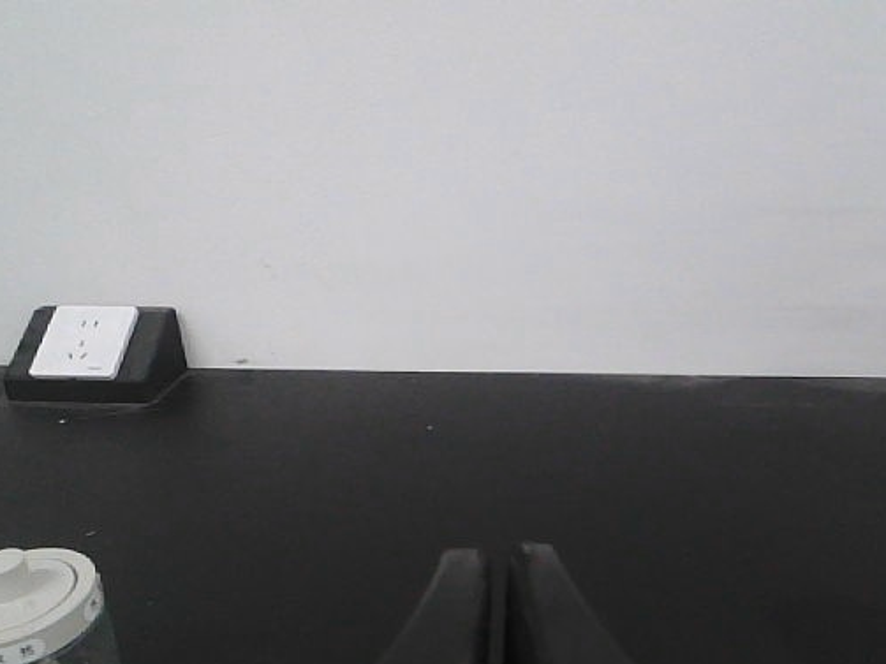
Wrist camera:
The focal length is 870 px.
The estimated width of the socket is 9 centimeters.
